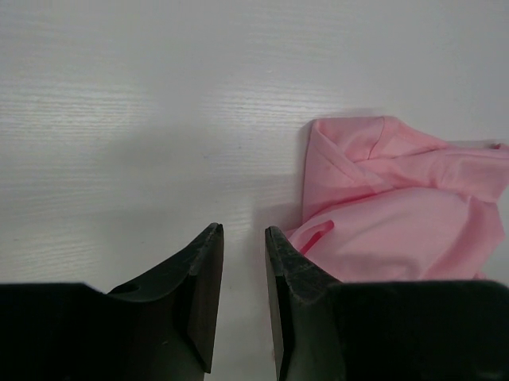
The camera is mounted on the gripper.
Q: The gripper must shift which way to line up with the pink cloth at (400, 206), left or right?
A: Right!
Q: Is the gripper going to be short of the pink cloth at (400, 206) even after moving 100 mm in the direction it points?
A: No
